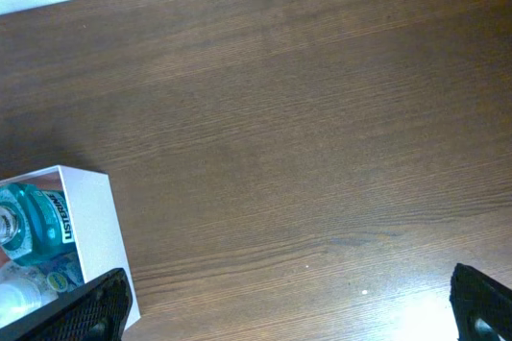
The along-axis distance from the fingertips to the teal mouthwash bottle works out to 16 cm.
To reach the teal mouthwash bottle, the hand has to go left.
